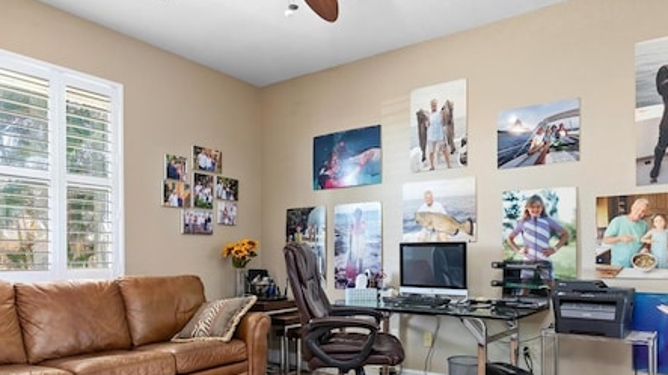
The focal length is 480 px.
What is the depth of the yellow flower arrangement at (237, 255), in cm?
455.9
